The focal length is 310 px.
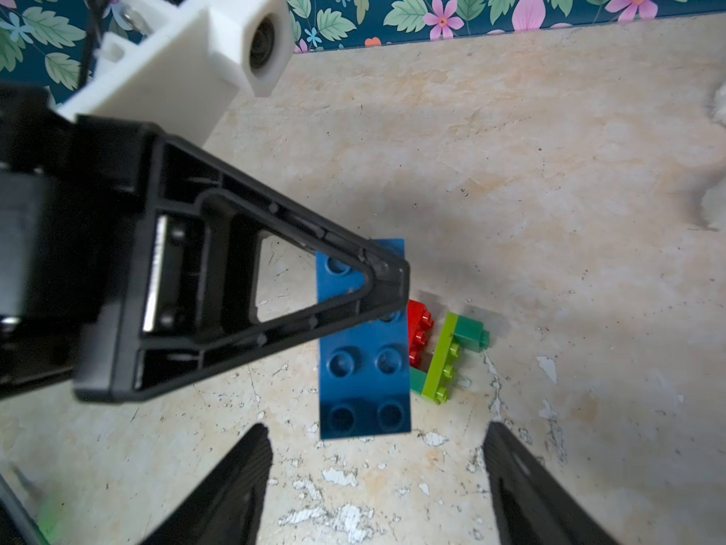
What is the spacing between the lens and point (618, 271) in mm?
241

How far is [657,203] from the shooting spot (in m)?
0.25

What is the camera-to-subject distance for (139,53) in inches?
4.17

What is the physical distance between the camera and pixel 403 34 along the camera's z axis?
49.3 cm

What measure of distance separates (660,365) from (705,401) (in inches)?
1.08

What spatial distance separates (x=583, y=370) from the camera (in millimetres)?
222

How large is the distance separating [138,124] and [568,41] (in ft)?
1.58

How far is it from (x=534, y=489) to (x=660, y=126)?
36.7cm

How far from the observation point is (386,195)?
35.2cm

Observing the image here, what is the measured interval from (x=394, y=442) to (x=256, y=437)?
0.611 ft

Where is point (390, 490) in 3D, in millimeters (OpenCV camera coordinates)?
(21, 152, 231)

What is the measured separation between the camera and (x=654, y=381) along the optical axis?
20.6 centimetres

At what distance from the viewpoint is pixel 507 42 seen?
0.41m

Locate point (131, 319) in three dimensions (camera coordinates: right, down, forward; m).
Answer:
(-0.064, 0.012, 0.086)

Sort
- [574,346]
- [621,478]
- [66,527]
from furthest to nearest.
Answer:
1. [66,527]
2. [574,346]
3. [621,478]

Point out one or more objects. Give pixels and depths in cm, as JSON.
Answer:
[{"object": "long blue lego brick", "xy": [365, 372], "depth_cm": 11.1}]

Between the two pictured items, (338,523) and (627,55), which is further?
(627,55)

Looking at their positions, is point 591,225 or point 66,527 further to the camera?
point 66,527
